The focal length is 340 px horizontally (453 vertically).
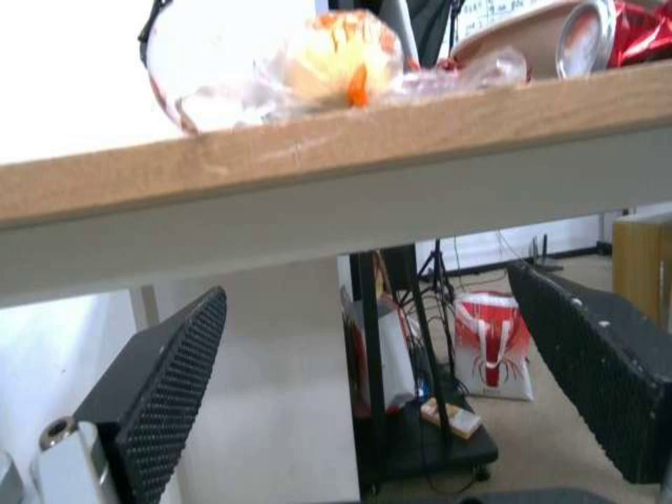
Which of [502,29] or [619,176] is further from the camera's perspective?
[502,29]

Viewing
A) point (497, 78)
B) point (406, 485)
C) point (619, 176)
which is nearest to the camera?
point (497, 78)

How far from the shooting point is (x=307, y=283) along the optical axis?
861 mm

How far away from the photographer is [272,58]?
0.20 meters

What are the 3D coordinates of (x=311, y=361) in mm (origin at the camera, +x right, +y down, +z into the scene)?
(-75, 197, 888)

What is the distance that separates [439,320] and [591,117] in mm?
1858

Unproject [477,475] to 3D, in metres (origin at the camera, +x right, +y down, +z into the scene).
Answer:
(0.422, 0.495, 1.049)

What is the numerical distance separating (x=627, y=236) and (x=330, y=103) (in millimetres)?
2221

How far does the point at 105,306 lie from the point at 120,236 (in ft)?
2.36

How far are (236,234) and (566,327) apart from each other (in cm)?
23.6

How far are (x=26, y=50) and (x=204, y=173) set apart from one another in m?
0.96

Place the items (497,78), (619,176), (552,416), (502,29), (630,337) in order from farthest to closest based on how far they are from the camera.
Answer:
(552,416) → (502,29) → (619,176) → (497,78) → (630,337)

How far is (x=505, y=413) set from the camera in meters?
1.30

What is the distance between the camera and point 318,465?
928mm

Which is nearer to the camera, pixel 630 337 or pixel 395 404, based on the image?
pixel 630 337

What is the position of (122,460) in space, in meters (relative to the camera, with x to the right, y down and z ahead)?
(-0.046, 0.031, 0.071)

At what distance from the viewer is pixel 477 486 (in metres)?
1.02

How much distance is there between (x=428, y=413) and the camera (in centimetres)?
119.1

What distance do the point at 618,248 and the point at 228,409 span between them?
207.4 cm

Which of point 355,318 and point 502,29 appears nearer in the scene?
point 502,29

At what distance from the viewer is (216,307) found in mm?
117

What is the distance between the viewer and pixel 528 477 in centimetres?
102.2

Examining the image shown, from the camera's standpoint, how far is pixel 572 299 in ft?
0.28
